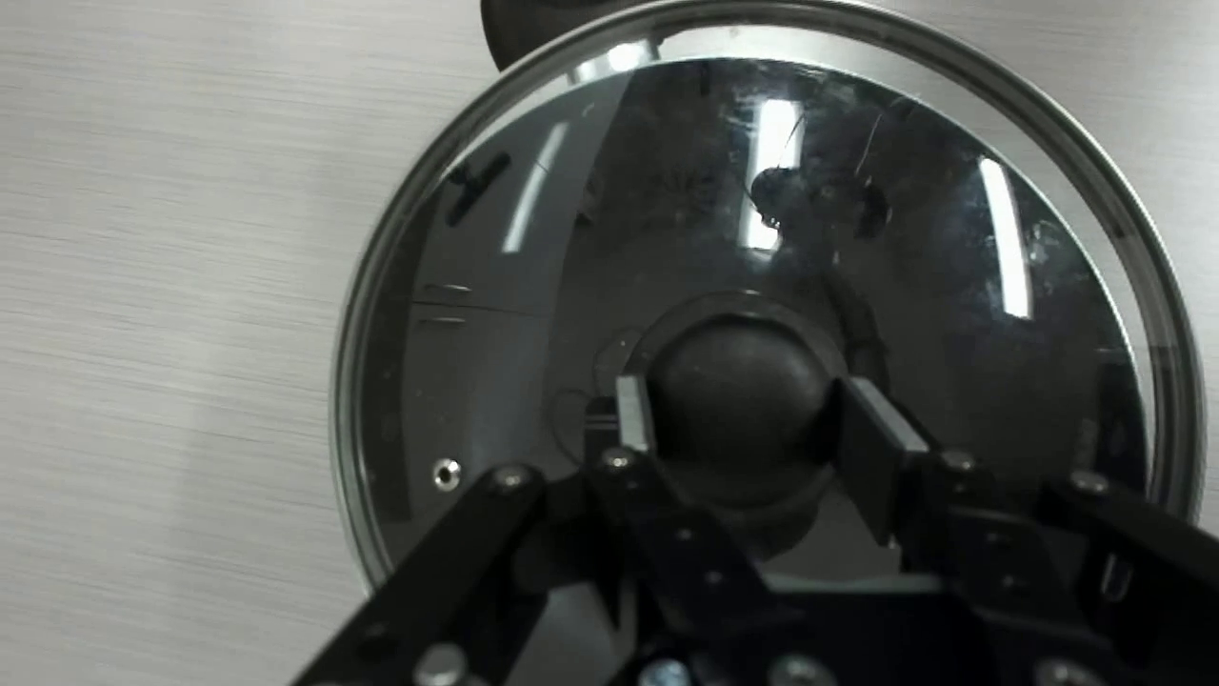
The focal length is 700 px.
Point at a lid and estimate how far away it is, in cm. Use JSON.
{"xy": [755, 201], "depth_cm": 21.9}
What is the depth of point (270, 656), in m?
0.34
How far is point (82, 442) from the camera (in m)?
0.37
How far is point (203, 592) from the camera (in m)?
0.35
